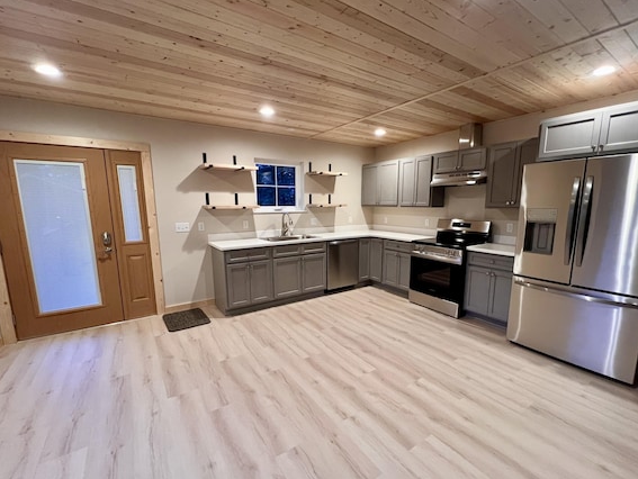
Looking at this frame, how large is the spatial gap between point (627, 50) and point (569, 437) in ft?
8.77

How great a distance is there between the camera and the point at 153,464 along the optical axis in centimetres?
162

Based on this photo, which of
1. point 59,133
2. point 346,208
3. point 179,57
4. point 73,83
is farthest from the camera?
point 346,208

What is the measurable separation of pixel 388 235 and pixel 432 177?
113cm

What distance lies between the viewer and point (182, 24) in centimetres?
178

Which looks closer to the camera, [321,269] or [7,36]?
[7,36]

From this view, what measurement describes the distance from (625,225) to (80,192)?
17.1ft

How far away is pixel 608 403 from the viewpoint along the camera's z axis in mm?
2073

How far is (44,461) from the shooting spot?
1661 mm

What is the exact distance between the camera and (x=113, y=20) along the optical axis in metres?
1.73

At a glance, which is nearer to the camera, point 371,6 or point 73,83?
point 371,6

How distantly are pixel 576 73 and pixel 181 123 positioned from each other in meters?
4.19

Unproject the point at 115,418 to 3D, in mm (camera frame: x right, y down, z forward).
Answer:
(-1409, 1248, 1993)

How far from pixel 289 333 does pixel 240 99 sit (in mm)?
2566

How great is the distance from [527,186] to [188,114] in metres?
3.78

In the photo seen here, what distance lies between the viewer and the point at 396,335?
317cm

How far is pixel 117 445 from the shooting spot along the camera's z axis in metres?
1.76

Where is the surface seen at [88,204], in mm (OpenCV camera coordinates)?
(-2618, -395, 3346)

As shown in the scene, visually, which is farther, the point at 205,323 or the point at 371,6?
the point at 205,323

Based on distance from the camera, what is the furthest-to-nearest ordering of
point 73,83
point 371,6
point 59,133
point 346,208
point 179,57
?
point 346,208 > point 59,133 > point 73,83 > point 179,57 > point 371,6

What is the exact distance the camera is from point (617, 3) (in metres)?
1.57

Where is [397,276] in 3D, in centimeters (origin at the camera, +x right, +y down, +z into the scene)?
(124, 58, 448)

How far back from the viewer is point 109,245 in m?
3.50
